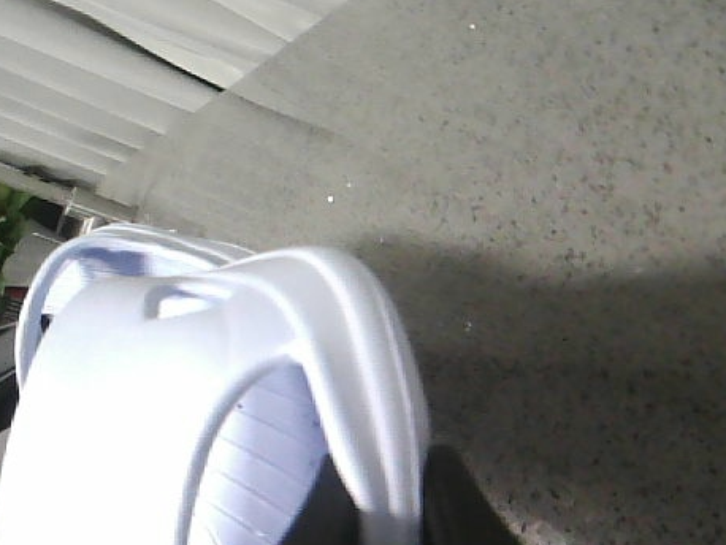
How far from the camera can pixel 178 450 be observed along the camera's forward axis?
126 millimetres

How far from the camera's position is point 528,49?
0.406 meters

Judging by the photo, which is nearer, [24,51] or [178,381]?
[178,381]

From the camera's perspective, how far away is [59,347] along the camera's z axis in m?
0.168

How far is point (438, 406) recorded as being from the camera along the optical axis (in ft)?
1.198

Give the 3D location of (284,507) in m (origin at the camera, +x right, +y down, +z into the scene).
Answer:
(-0.017, 0.050, 0.165)

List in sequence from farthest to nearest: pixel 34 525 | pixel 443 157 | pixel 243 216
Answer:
pixel 243 216 → pixel 443 157 → pixel 34 525

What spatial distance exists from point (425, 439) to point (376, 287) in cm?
2.9

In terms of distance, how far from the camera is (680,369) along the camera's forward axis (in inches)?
10.08

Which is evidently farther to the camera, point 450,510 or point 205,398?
point 205,398

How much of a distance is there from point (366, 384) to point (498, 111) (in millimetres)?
326

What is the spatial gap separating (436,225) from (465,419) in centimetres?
12.2

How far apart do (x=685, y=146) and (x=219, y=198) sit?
1.970 feet

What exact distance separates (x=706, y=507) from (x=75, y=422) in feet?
0.600

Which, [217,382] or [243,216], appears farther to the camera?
[243,216]

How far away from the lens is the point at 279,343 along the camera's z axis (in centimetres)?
12.3

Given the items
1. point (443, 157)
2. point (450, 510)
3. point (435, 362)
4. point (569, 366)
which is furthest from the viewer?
point (443, 157)

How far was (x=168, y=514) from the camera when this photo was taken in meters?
0.123

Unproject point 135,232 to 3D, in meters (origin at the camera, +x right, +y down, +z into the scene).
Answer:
(-0.102, -0.018, 0.353)

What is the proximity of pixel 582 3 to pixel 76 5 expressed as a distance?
63.7 cm

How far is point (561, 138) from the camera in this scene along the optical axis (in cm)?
35.6

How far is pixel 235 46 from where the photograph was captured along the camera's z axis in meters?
0.835

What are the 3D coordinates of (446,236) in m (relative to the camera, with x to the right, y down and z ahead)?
(0.044, -0.019, 0.413)
